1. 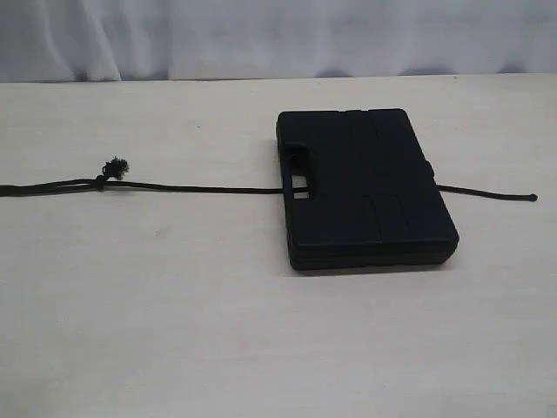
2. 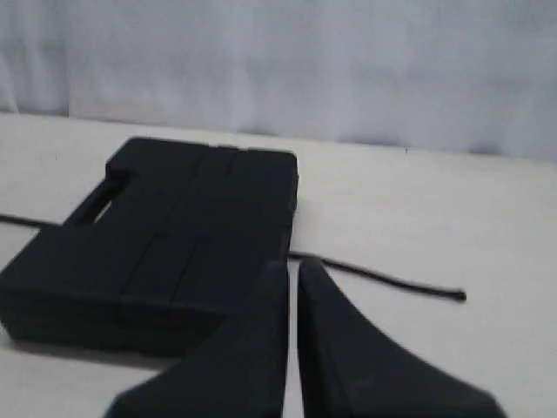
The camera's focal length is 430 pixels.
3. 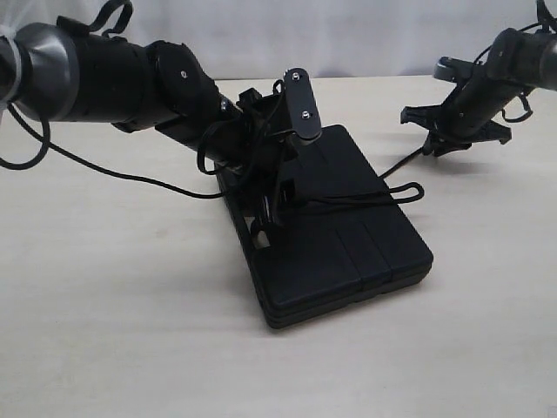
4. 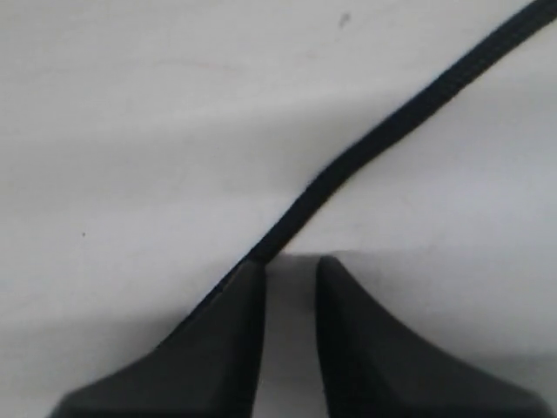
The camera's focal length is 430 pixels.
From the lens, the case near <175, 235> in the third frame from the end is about 372 mm away.
